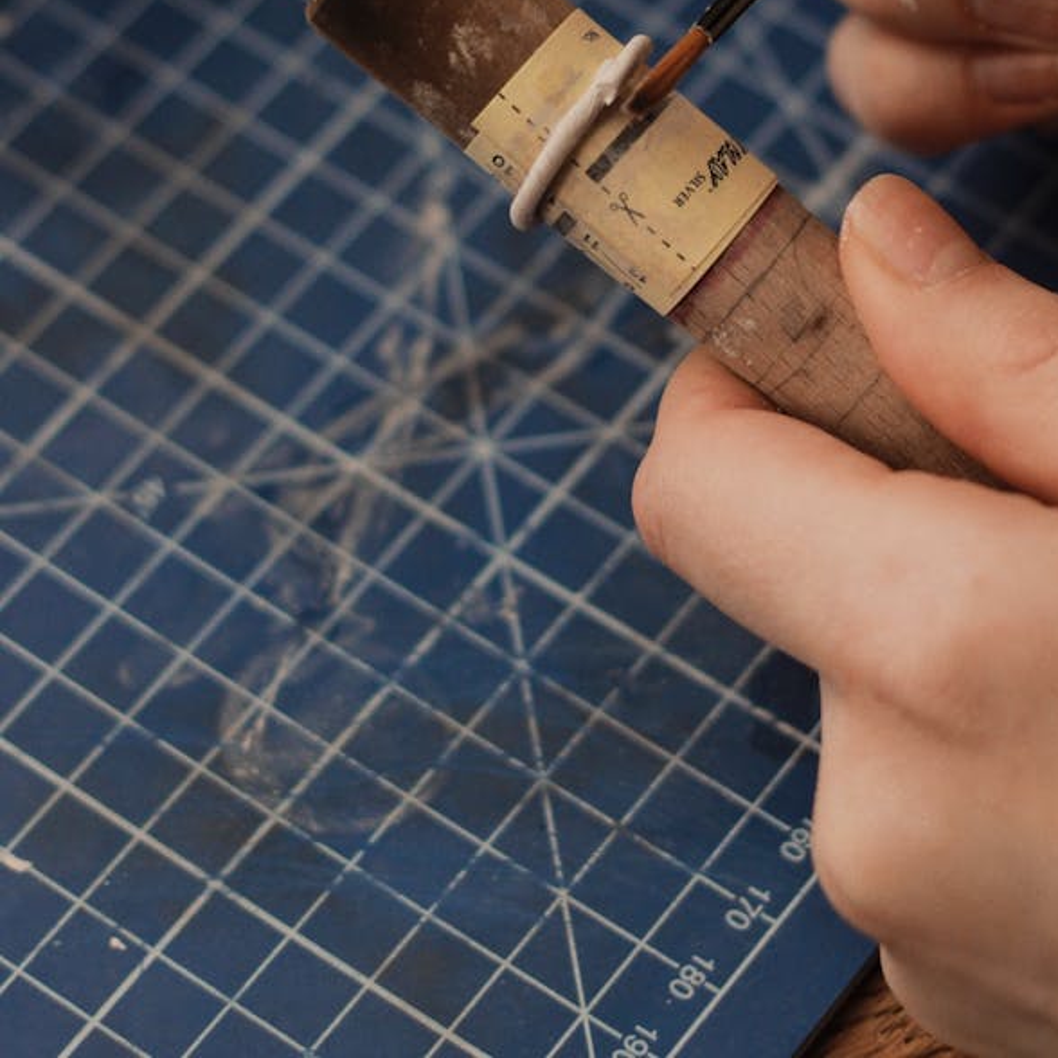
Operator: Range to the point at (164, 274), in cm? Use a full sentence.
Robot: The z-distance from the camera to the point at (164, 274) is 40.9 cm.
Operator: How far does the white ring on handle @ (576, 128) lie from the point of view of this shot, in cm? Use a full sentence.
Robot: Relative to the camera, the white ring on handle @ (576, 128) sits at a depth of 32.0 cm.
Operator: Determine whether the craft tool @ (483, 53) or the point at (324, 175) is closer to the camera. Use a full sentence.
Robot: Of the craft tool @ (483, 53) and the point at (324, 175), the camera is closer to the craft tool @ (483, 53).
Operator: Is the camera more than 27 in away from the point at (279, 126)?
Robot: Nope
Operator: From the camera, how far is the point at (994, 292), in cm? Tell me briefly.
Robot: The depth of the point at (994, 292) is 33.0 cm.
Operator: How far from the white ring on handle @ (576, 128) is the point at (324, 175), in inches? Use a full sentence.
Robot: The white ring on handle @ (576, 128) lies at a distance from the point at (324, 175) of about 4.2 in.
